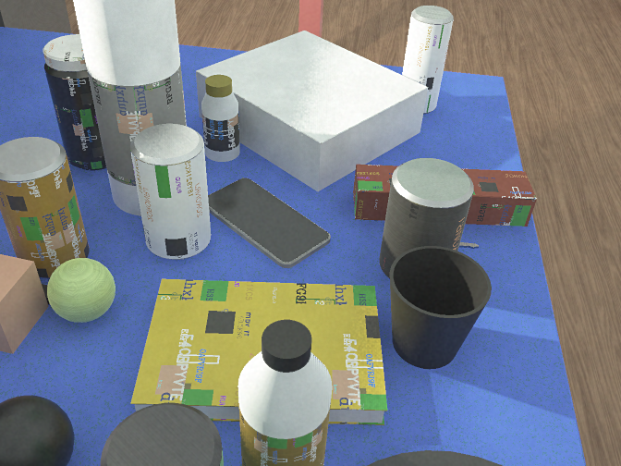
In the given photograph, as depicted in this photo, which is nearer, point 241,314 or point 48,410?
point 48,410

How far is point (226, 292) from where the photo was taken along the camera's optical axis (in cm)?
58.4

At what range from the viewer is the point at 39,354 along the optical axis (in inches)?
21.61

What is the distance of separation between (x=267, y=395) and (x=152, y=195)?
0.267 metres

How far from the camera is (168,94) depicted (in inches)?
24.31

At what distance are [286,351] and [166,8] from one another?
351 mm

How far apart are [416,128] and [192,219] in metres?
0.353

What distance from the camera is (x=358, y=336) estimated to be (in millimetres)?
552

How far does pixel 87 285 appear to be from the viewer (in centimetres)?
54.4

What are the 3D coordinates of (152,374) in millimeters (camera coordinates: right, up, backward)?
(-126, -113, -513)

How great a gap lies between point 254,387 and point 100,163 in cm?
44.0

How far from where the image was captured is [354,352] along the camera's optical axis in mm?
539

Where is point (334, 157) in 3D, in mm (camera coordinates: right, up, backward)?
(27, 85, -727)

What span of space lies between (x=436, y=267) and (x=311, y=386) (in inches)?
8.39

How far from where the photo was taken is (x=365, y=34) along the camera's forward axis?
2.687 meters

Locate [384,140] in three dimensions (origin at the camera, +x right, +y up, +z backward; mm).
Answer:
(91, 114, -789)

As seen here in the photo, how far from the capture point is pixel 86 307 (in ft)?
1.792

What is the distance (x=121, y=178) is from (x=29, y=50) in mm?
442

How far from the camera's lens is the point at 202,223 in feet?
2.066
